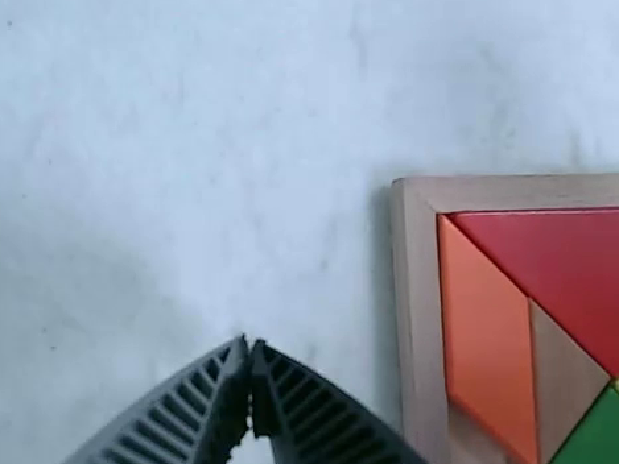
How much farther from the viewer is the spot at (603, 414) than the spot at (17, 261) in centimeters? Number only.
2.5
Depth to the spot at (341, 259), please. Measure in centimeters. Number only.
15.7
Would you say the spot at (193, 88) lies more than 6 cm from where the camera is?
Yes
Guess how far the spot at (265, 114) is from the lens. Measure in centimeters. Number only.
15.5
